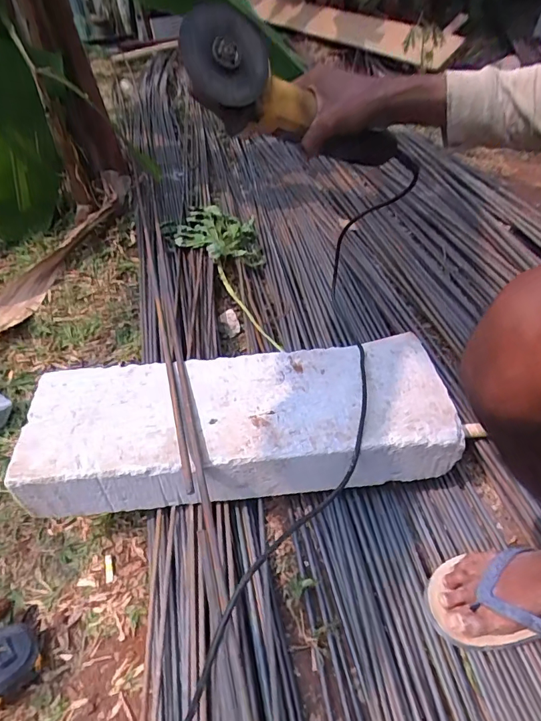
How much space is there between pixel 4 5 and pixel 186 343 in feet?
3.089

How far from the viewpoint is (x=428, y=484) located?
0.687 meters

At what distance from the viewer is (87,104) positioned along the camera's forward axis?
1.262 meters

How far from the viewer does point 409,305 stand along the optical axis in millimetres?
1059

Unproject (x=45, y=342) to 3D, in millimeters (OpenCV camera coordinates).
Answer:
(-555, -45, 1098)

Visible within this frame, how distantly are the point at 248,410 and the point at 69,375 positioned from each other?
0.285m

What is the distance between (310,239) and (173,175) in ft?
1.963

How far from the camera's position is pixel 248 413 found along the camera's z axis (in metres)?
0.622

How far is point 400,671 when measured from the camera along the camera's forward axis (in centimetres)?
51.4

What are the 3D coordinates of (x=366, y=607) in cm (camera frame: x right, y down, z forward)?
(12.2, 31.7, 56.4)

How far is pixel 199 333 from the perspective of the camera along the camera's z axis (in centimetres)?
93.4

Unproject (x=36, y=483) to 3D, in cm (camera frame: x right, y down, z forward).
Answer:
(-29.1, 15.3, 54.7)

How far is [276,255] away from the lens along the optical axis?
1.193 m

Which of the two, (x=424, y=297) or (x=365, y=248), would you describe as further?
(x=365, y=248)

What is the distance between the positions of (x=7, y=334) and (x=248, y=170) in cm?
102.6

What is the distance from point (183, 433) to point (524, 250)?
1.048 meters

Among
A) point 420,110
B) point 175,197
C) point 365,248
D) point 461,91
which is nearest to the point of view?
point 461,91

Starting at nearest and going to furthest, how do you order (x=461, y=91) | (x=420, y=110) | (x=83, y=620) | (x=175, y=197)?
(x=461, y=91) < (x=420, y=110) < (x=83, y=620) < (x=175, y=197)

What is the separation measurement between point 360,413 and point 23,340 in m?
0.889

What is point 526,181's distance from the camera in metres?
1.528

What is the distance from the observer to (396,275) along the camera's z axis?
113.6cm

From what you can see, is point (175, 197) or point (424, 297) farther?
point (175, 197)
